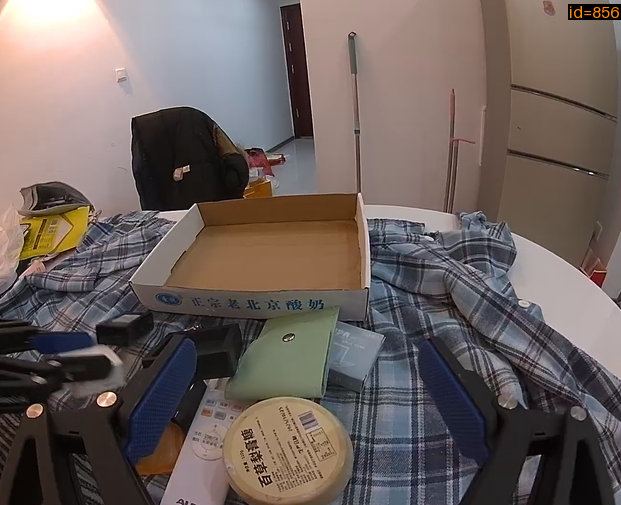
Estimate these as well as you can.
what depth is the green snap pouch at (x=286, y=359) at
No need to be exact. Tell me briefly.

About 8 in from the camera.

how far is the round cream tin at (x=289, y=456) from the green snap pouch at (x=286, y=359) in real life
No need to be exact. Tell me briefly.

About 3 in, straight-line.

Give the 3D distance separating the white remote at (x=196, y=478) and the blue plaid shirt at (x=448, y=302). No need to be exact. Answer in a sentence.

The distance is about 10 in.

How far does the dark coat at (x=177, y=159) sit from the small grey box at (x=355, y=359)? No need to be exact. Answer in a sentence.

I'd say 57 in.

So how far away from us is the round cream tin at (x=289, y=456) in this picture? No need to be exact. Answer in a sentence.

That's 5 in.

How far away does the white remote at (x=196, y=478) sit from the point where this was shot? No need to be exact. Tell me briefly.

Estimated at 5 in.

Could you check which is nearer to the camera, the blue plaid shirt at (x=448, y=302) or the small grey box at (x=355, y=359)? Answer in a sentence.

The nearer one is the small grey box.

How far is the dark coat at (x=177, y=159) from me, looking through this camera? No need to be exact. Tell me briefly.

Somewhere near 53 in.

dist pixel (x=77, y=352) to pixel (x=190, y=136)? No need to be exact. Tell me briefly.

approx 55 in

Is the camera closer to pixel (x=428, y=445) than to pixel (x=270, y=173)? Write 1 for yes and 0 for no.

1

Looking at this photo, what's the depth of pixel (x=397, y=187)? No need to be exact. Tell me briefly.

Somewhere near 61 in.

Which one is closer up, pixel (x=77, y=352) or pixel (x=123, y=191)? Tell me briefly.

Pixel (x=77, y=352), I think.

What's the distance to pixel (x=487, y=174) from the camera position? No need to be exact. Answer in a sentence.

I'd say 47 in.

